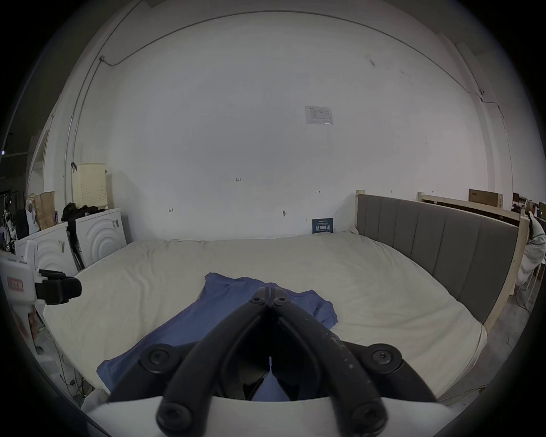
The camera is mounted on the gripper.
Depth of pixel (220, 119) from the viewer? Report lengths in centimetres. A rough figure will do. Looks like 109 centimetres.
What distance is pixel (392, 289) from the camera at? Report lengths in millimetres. The depth is 443 millimetres.
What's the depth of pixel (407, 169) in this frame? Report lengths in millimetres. The depth is 1168 millimetres.
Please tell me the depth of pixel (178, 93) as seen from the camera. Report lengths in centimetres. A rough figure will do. Estimated at 101 centimetres.
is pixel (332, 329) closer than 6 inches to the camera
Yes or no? no
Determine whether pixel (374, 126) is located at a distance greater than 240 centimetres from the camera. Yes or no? no
